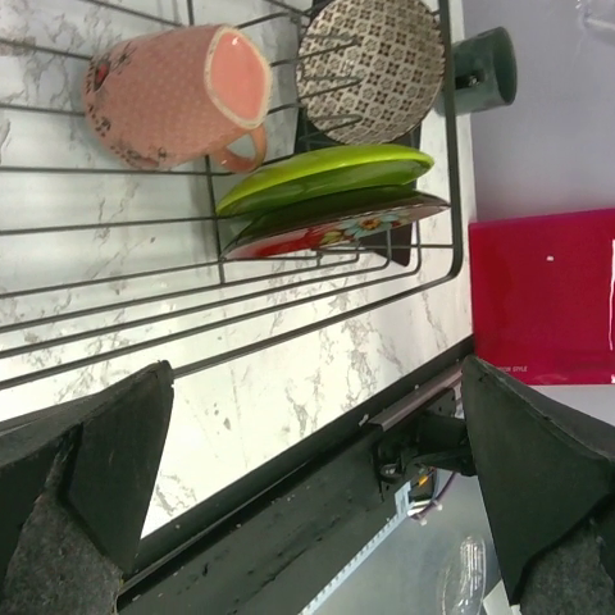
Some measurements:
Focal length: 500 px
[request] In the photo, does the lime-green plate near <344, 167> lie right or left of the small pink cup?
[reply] right
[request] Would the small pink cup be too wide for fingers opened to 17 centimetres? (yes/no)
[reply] no
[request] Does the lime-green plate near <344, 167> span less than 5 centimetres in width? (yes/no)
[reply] yes
